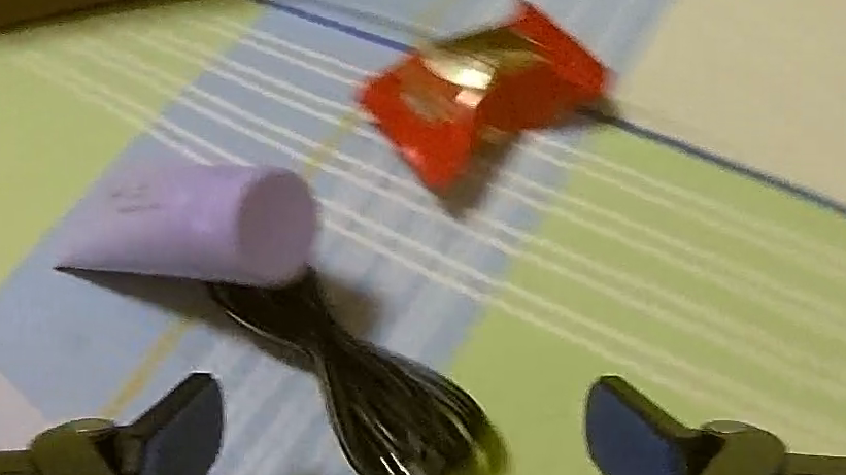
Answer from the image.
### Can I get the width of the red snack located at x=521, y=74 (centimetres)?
Around 3.5 cm

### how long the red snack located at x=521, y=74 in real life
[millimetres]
Around 67 mm

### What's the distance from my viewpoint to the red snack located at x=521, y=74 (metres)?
Around 0.234 m

